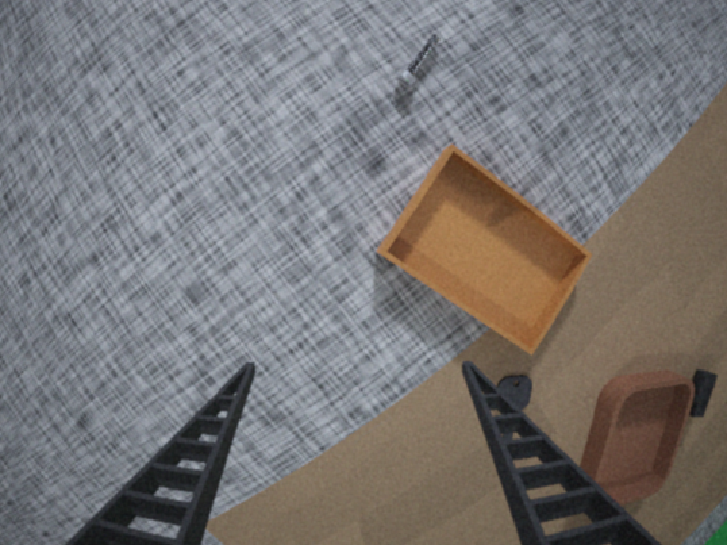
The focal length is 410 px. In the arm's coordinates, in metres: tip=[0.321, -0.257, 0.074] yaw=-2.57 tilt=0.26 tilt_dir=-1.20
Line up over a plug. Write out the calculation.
Plug: at (702, 391)
Spot straight below the gripper: (350, 321)
Offset right in the image ≈ 0.244 m
Offset up in the image ≈ -0.066 m
Image right, in the arm's axes = (cos(yaw), sin(yaw)) = (cos(-2.57), sin(-2.57)) = (-0.841, -0.541)
Image up, in the arm's axes = (-sin(yaw), cos(yaw)) = (0.541, -0.841)
Move = offset right * image right + offset up * image up = 0.244 * (-0.841, -0.541) + (-0.066) * (0.541, -0.841) = (-0.241, -0.076) m
Goal = tip + move = (0.321, -0.257) + (-0.241, -0.076) = (0.080, -0.333) m
Distance to move = sqrt((-0.241)^2 + (-0.076)^2) = 0.253 m
Lined up before moving (within 0.02 m)? 0.253 >= 0.02, so no
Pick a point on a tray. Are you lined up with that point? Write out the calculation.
Tray: at (487, 249)
Spot straight below the gripper: (350, 321)
Offset right in the image ≈ 0.070 m
Offset up in the image ≈ 0.037 m
Image right, in the arm's axes = (cos(yaw), sin(yaw)) = (cos(-2.57), sin(-2.57)) = (-0.841, -0.541)
Image up, in the arm's axes = (-sin(yaw), cos(yaw)) = (0.541, -0.841)
Move = offset right * image right + offset up * image up = 0.070 * (-0.841, -0.541) + 0.037 * (0.541, -0.841) = (-0.039, -0.069) m
Goal = tip + move = (0.321, -0.257) + (-0.039, -0.069) = (0.282, -0.326) m
Distance to move = sqrt((-0.039)^2 + (-0.069)^2) = 0.079 m
Lined up (within 0.02 m)? 0.079 >= 0.02, so no
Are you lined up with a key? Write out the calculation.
Key: at (516, 392)
Spot straight below the gripper: (350, 321)
Offset right in the image ≈ 0.092 m
Offset up in the image ≈ -0.045 m
Image right, in the arm's axes = (cos(yaw), sin(yaw)) = (cos(-2.57), sin(-2.57)) = (-0.841, -0.541)
Image up, in the arm's axes = (-sin(yaw), cos(yaw)) = (0.541, -0.841)
Move = offset right * image right + offset up * image up = 0.092 * (-0.841, -0.541) + (-0.045) * (0.541, -0.841) = (-0.102, -0.012) m
Goal = tip + move = (0.321, -0.257) + (-0.102, -0.012) = (0.219, -0.269) m
Distance to move = sqrt((-0.102)^2 + (-0.012)^2) = 0.103 m
Lined up (within 0.02 m)? 0.103 >= 0.02, so no
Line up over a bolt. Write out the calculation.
Bolt: at (416, 62)
Spot straight below the gripper: (350, 321)
Offset right in the image ≈ 0.033 m
Offset up in the image ≈ 0.132 m
Image right, in the arm's axes = (cos(yaw), sin(yaw)) = (cos(-2.57), sin(-2.57)) = (-0.841, -0.541)
Image up, in the arm's axes = (-sin(yaw), cos(yaw)) = (0.541, -0.841)
Move = offset right * image right + offset up * image up = 0.033 * (-0.841, -0.541) + 0.132 * (0.541, -0.841) = (0.044, -0.129) m
Goal = tip + move = (0.321, -0.257) + (0.044, -0.129) = (0.365, -0.386) m
Distance to move = sqrt(0.044^2 + (-0.129)^2) = 0.136 m
Lined up before moving (within 0.02 m)? 0.136 >= 0.02, so no
